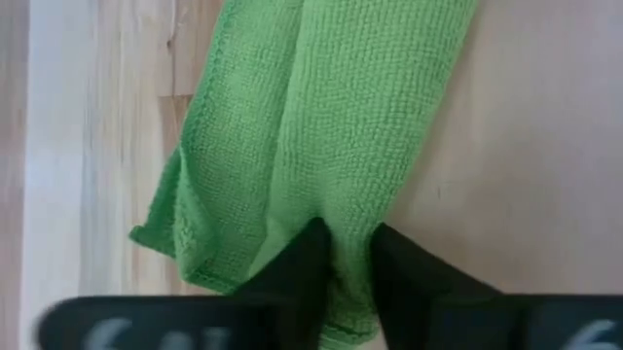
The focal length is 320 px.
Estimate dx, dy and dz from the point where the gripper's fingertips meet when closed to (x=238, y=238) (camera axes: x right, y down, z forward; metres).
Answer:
(-0.037, 0.003, 0.004)

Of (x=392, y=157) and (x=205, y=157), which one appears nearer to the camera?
(x=392, y=157)

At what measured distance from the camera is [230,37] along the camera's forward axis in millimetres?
106

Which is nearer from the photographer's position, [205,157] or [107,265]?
[205,157]

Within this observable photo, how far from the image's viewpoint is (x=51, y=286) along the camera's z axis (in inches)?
5.81

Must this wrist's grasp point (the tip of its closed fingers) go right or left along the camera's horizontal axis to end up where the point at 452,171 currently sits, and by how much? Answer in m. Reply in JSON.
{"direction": "right", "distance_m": 0.030}

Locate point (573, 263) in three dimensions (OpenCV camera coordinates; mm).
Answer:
(68, 23, 82)

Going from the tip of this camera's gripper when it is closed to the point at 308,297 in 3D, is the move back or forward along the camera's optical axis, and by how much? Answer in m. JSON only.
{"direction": "back", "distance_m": 0.052}

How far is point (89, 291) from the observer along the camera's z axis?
0.140 m

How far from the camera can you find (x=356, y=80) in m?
0.093

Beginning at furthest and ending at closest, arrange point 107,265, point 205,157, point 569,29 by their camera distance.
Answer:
point 107,265 > point 205,157 > point 569,29

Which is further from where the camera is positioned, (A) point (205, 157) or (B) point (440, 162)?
(A) point (205, 157)

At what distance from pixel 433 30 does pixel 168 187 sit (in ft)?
0.340

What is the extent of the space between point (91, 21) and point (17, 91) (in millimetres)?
57

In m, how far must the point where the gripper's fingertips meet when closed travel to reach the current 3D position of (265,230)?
0.027

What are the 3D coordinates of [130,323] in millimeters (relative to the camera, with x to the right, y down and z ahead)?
(-21, 17, 36)

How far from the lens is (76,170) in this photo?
13.9cm

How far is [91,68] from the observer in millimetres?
134

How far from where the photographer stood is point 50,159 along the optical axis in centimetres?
14.5

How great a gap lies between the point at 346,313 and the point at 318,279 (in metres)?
0.038

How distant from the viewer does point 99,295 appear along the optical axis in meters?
0.137

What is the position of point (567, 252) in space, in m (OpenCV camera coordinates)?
(0.067, 0.020, 0.082)

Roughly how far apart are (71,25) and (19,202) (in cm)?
8.9

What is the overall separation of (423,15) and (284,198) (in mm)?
68

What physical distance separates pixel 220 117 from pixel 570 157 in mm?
105

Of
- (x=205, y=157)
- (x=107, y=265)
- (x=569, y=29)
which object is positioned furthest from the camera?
(x=107, y=265)

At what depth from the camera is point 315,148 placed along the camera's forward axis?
10.0cm
